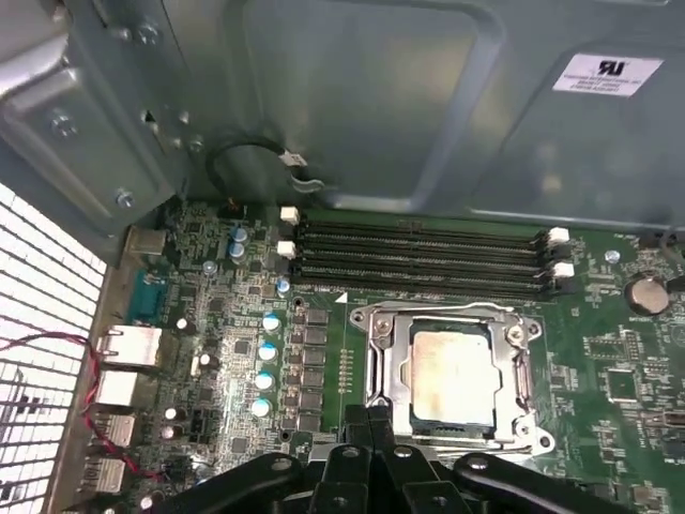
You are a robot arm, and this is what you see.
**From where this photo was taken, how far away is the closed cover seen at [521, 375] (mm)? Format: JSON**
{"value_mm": 212}

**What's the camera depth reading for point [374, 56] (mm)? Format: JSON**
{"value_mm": 150}

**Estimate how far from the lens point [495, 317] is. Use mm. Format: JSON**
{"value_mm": 225}

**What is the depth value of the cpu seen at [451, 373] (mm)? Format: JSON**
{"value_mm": 209}

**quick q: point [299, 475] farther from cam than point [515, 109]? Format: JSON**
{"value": false}

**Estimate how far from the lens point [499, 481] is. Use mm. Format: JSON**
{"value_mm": 102}

